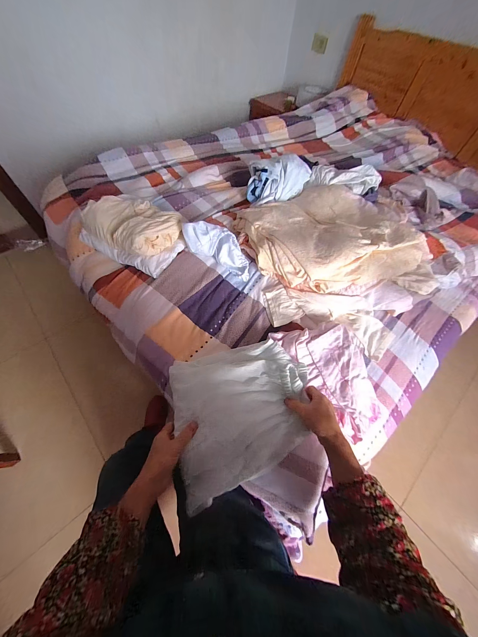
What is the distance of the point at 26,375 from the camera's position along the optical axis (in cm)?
107.6

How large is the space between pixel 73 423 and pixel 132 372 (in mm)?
337

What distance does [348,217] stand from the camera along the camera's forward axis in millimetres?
783

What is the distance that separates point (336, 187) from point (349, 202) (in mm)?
80

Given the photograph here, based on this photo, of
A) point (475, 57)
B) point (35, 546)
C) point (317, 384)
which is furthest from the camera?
point (475, 57)

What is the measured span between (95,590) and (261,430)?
0.944 feet

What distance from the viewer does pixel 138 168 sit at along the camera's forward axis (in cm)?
98.5

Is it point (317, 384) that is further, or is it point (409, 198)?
point (409, 198)

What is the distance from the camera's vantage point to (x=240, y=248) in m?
0.73

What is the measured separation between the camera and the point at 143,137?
1.57 metres

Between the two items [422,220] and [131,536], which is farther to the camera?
[422,220]

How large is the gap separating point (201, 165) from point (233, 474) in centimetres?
116.4

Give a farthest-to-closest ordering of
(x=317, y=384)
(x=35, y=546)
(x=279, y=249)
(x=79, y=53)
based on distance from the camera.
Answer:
(x=79, y=53)
(x=35, y=546)
(x=279, y=249)
(x=317, y=384)

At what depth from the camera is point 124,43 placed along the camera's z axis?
126.0 cm

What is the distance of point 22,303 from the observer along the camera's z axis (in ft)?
3.99

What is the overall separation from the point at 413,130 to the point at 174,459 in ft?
5.74

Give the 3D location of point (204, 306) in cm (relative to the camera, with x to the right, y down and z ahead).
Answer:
(-10.0, -3.4, 63.7)

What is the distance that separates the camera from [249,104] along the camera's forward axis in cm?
168.1

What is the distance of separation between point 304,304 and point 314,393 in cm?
26.6

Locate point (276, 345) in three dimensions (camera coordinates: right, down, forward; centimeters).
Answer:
(9.2, 6.5, 54.3)

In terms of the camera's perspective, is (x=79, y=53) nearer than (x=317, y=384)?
No

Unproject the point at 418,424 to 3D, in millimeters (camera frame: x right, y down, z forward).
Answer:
(820, 483, 1011)

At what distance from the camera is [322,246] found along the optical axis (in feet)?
2.07
